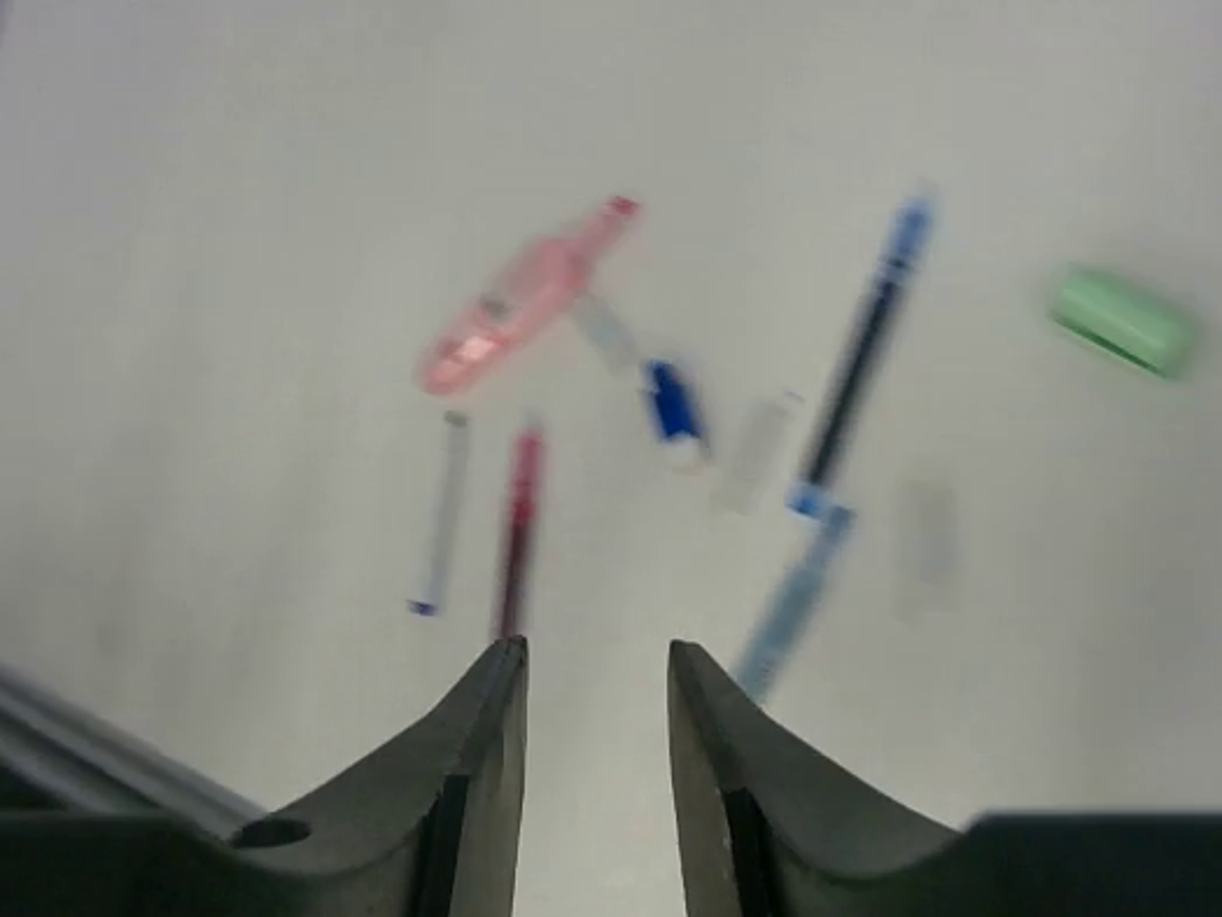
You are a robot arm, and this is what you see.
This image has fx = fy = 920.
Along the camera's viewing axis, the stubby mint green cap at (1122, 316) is 27.3 centimetres out.
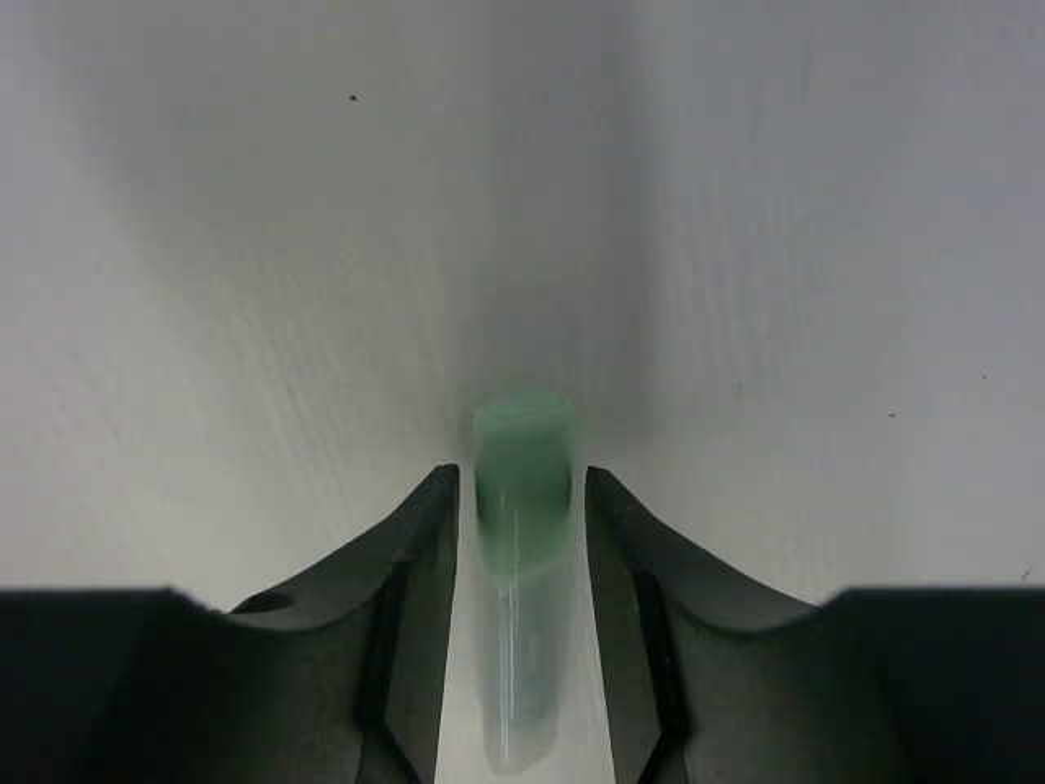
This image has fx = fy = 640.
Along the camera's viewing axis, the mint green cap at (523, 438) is 13.9 centimetres out.
